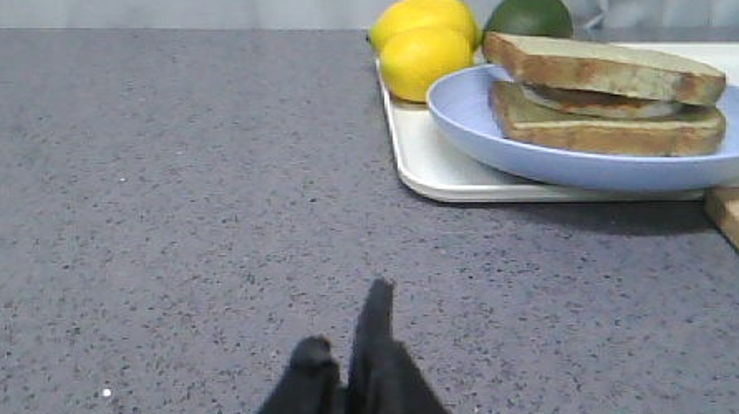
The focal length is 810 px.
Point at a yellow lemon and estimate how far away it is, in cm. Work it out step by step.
Pixel: (418, 10)
Endpoints: (373, 24), (474, 21)
Span in the image = sqrt((474 - 373)**2 + (24 - 21)**2) = 101 px
Physical span ~ 8.1 cm
Distance = focal length * physical span / span in the image = 810 * 8.1 / 101 = 65.0 cm
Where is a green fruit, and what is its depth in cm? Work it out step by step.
Pixel: (526, 10)
Endpoints: (495, 11), (571, 15)
Span in the image = sqrt((571 - 495)**2 + (15 - 11)**2) = 76 px
Physical span ~ 6.1 cm
Distance = focal length * physical span / span in the image = 810 * 6.1 / 76 = 65.0 cm
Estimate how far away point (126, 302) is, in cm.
39.9
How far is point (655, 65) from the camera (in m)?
0.495
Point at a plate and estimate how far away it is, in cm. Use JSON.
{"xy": [459, 100], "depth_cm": 58.1}
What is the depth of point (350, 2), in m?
0.786
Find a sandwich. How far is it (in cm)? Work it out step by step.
Pixel: (592, 96)
Endpoints: (490, 87), (718, 109)
Span in the image = sqrt((718 - 490)**2 + (109 - 87)**2) = 229 px
Physical span ~ 14.9 cm
Distance = focal length * physical span / span in the image = 810 * 14.9 / 229 = 52.7 cm
